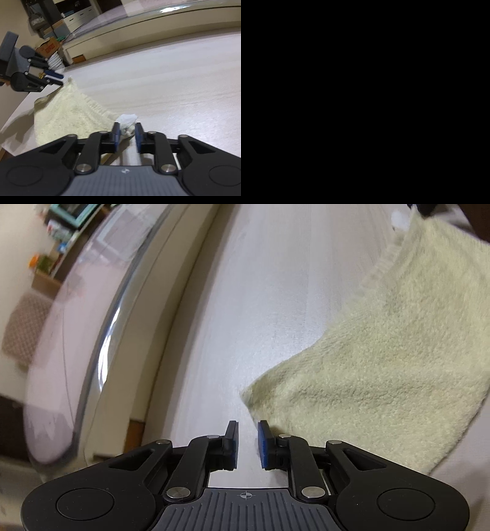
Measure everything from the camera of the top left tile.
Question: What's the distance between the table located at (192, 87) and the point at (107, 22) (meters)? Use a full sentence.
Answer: The vector from the table located at (192, 87) to the point at (107, 22) has a length of 0.365 m.

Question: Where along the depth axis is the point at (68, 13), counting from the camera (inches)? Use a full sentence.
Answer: The z-distance from the camera to the point at (68, 13) is 100.2 in.

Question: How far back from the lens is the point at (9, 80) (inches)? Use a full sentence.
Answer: The range from the camera to the point at (9, 80) is 10.3 in.

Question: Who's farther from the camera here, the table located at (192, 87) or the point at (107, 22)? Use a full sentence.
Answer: From the camera's viewpoint, the farther of the table located at (192, 87) and the point at (107, 22) is the point at (107, 22).

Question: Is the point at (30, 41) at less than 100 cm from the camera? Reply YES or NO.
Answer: NO

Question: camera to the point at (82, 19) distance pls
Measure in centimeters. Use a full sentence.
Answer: Along the camera's viewing axis, the point at (82, 19) is 263.7 cm out.

